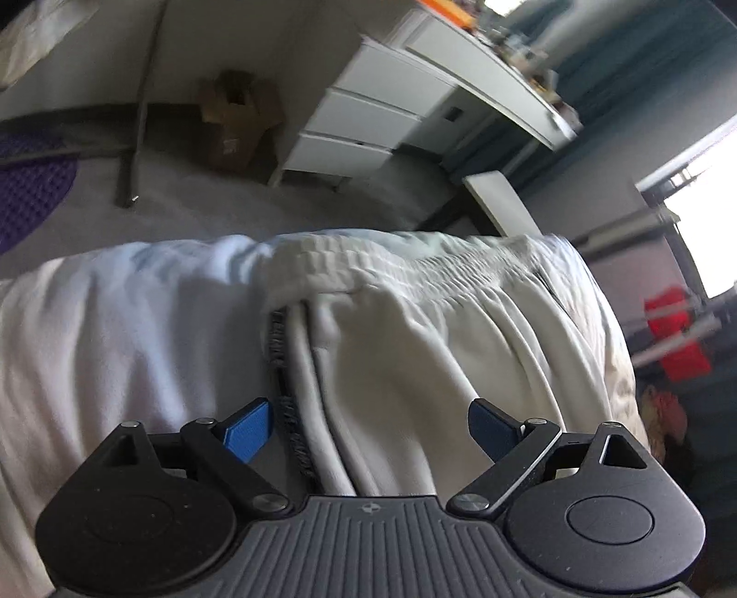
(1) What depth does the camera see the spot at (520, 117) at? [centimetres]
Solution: 113.2 centimeters.
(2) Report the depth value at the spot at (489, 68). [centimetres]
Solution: 83.0 centimeters.
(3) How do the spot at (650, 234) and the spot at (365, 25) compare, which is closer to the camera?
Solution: The spot at (365, 25).
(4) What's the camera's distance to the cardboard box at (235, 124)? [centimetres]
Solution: 87.2 centimeters.
